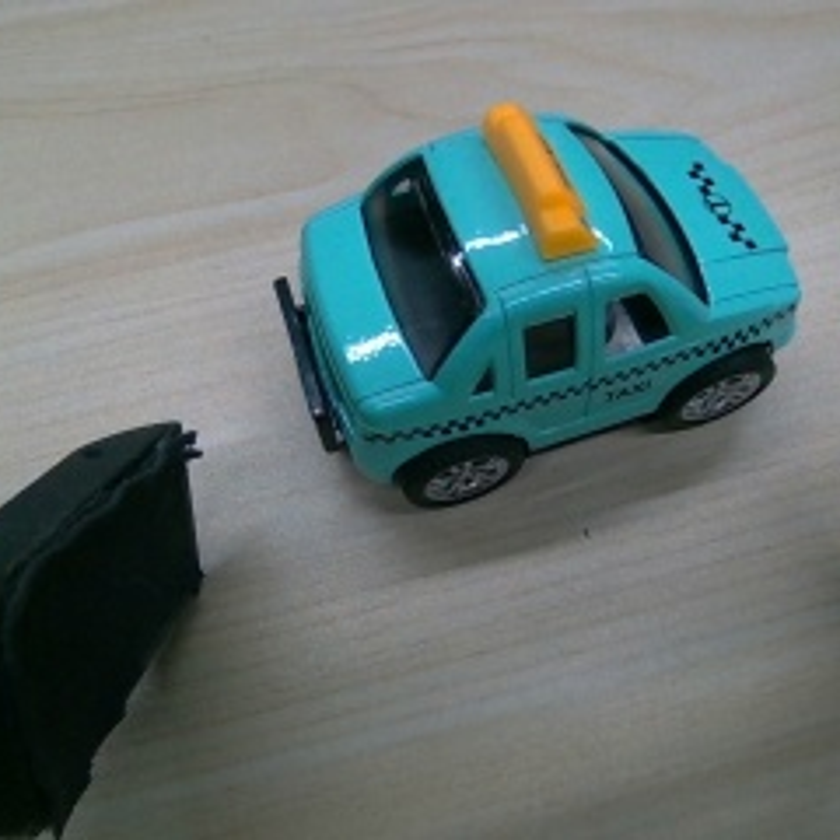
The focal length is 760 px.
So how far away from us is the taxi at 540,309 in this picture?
Roughly 8.3 cm.
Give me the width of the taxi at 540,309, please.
The taxi at 540,309: about 3.7 cm.
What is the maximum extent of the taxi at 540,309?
6.4 cm, roughly.
